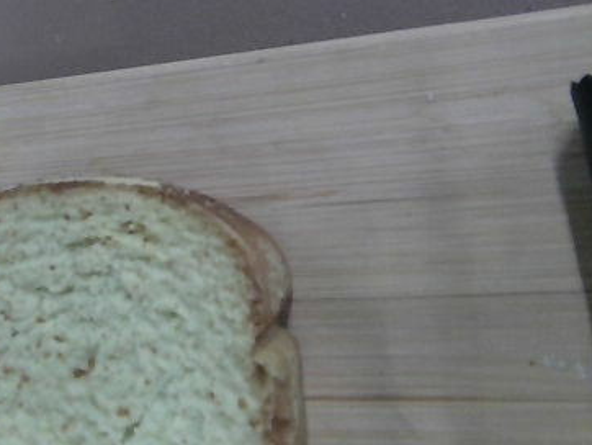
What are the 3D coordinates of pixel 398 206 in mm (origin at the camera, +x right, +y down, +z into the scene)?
(24, -4, 186)

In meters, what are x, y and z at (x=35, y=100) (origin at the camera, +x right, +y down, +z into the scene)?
(-0.074, -0.035, 0.208)

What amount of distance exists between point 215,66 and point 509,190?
0.080 metres

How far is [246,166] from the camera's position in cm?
19.4

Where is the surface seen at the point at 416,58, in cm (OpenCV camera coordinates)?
(3.0, -4.1, 18.8)

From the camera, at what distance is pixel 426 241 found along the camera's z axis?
18.5cm

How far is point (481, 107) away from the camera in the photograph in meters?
0.184

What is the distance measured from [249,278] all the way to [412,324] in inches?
1.63

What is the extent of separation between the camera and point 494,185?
0.182m

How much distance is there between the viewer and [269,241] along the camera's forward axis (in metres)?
0.186

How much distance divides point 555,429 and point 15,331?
126 mm

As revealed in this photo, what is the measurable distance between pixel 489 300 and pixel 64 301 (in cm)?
10.0

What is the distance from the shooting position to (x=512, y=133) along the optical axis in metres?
0.182

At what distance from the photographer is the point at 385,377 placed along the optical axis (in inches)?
7.29

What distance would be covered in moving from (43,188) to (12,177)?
0.030 meters

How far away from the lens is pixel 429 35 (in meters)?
0.188

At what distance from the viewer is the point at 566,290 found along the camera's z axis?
0.179 m

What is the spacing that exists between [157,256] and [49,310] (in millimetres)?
30
